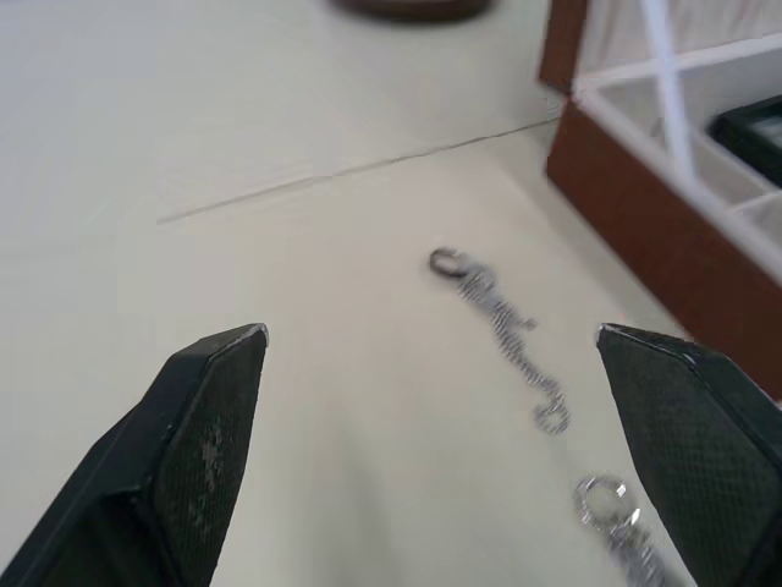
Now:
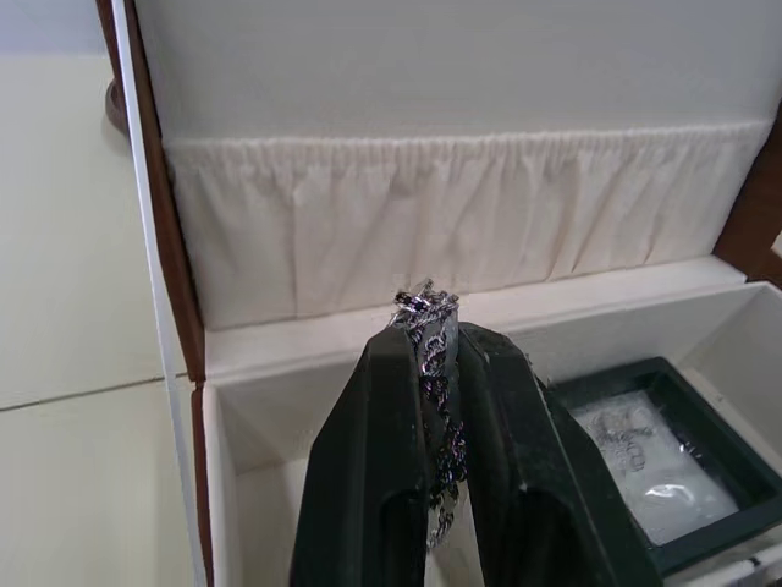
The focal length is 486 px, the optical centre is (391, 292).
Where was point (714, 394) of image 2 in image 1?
out of view
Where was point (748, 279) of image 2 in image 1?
out of view
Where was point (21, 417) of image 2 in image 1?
[381, 174]
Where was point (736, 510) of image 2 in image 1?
out of view
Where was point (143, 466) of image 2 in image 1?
[474, 187]
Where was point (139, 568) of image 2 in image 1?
[506, 224]
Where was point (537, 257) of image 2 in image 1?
[706, 26]
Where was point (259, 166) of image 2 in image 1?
out of view
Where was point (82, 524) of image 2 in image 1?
[460, 211]
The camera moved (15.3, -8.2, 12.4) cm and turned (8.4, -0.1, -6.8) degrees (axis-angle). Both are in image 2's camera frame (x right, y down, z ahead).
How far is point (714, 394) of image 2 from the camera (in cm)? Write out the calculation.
Match in image 1: out of view, so can't triangulate
Estimated depth ≈ 21.4 cm
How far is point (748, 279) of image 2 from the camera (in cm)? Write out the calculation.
Match in image 1: out of view, so can't triangulate
Estimated depth ≈ 20.8 cm
